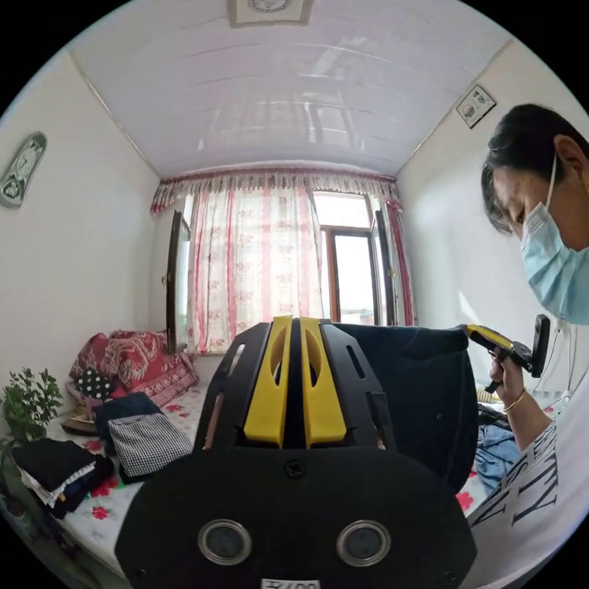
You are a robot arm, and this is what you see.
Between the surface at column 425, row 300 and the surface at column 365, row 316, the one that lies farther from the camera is the surface at column 365, row 316.
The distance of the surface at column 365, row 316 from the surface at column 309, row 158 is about 2.23 m.
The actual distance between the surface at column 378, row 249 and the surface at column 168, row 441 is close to 2.81 m.
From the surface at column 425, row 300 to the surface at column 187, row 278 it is 2.76 m.
